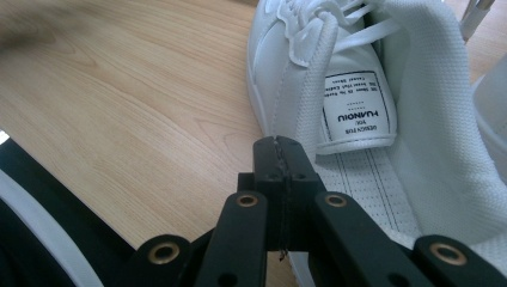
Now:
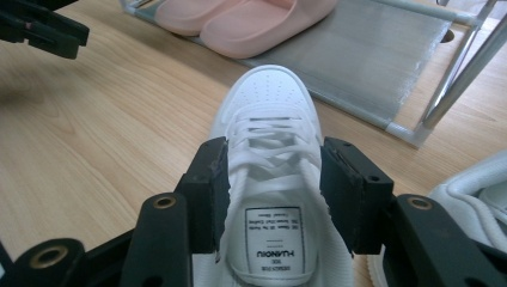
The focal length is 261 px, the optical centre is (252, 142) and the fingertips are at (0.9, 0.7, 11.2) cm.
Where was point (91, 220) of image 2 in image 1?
[134, 139]
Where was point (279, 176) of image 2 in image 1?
[357, 30]
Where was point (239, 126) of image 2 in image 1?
[295, 1]
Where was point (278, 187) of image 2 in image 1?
[356, 42]
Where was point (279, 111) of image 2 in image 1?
out of view
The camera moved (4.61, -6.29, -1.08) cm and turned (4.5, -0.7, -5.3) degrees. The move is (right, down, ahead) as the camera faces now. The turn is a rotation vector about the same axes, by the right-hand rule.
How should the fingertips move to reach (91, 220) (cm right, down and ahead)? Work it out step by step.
In image 1: (134, 139)
Lens distortion: small
Without the rotation = (134, 139) rotated by (-4.5, 0.7, 5.3) degrees = (138, 149)
Parallax in y = 149 - 220 = -71 px
Pixels from centre = 149 - 142 = 7 px
Depth = (focal length * move down - pixels from centre * move ahead) / parallax = (261 * (-6.29) - 7 * (-1.08)) / (-71) = (-1641.69 - (-7.56)) / (-71) = -1634.13 / (-71) = 23.0 cm
Right of the camera ~ -14.4 cm
Down from the camera ~ 6.9 cm
Offset = (right, down, depth) - fingertips = (-14.4, 6.9, 23.0) - (0.9, 0.7, 11.2) = (-15.3, 6.2, 11.8) cm
Would the fingertips close on that exact spot? no
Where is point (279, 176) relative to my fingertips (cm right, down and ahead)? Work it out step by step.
In image 1: (357, 30)
Lens distortion: small
Without the rotation = (357, 30) rotated by (-4.5, 0.7, 5.3) degrees = (366, 63)
Parallax in y = 63 - 176 = -113 px
Pixels from centre = 63 - 142 = -79 px
Depth = (focal length * move down - pixels from centre * move ahead) / parallax = (261 * (-6.29) - (-79) * (-1.08)) / (-113) = (-1641.69 - 85.32) / (-113) = -1727.01 / (-113) = 15.3 cm
Right of the camera = (x - centre x) * depth / focal length = (279 - 252) * 15.3 / 261 = 1.6 cm
Down from the camera = (y - centre y) * depth / focal length = (176 - 142) * 15.3 / 261 = 2.0 cm
Offset = (right, down, depth) - fingertips = (1.6, 2.0, 15.3) - (0.9, 0.7, 11.2) = (0.7, 1.3, 4.1) cm
Would the fingertips close on that exact spot? no
